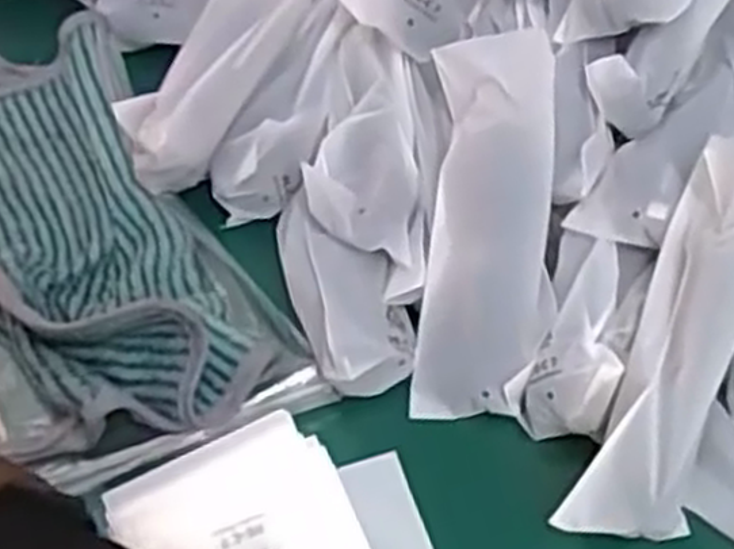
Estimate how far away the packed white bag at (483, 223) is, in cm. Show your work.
Edges: (503, 32), (478, 414)
Real size ≈ 15.2 cm
Size in the image = sqrt((503 - 478)^2 + (414 - 32)^2) = 383 px
Focal length ≈ 1050 px
Depth = focal length * real size / size in the image = 1050 * 15.2 / 383 = 41.7 cm
